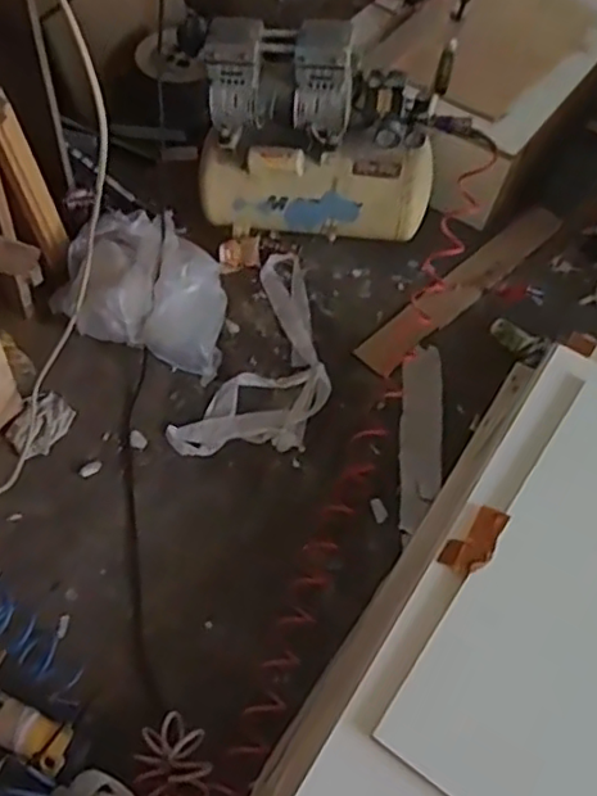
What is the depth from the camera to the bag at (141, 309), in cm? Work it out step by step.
Edges: (69, 251), (226, 315)
Physical size parallel to the image plane ~ 37.0 cm
Size in pixels = sqrt((226 - 69)**2 + (315 - 251)**2) = 170 px
Focal length ~ 730 px
Distance = focal length * physical size / size in pixels = 730 * 37.0 / 170 = 158.9 cm
